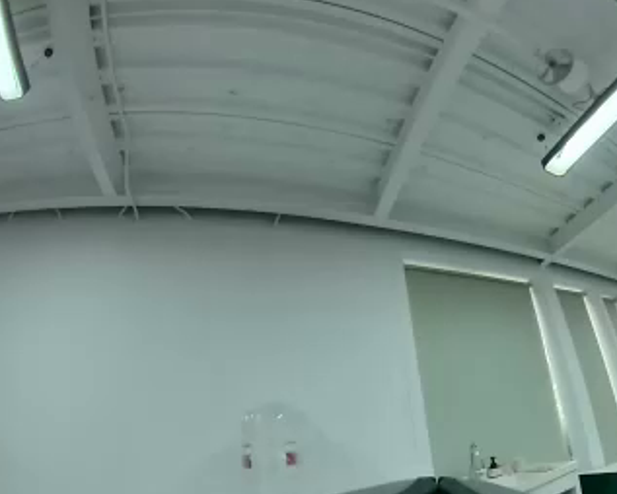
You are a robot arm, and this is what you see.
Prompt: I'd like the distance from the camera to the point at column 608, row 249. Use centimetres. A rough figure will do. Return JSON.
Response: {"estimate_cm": 231}

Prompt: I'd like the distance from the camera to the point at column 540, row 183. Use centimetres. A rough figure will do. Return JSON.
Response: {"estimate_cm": 191}

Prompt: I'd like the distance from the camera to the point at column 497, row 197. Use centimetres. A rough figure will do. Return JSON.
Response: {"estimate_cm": 211}

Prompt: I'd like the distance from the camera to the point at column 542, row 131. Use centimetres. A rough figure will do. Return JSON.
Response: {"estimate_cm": 159}

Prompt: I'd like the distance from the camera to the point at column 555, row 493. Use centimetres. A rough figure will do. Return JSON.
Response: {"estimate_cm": 78}

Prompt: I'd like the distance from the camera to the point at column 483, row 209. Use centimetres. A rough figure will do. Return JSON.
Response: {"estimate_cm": 225}

